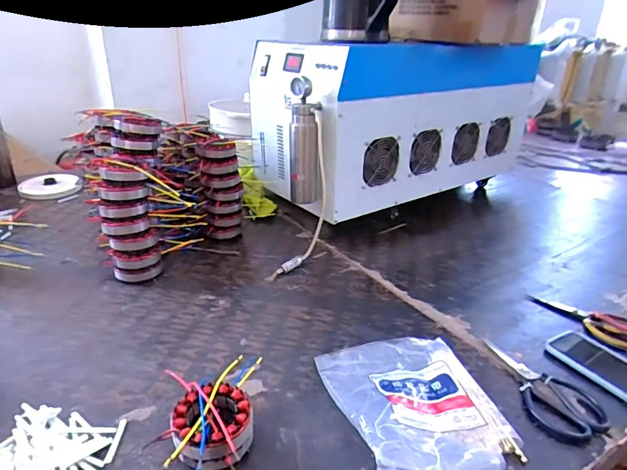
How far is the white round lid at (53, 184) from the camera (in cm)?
126.3
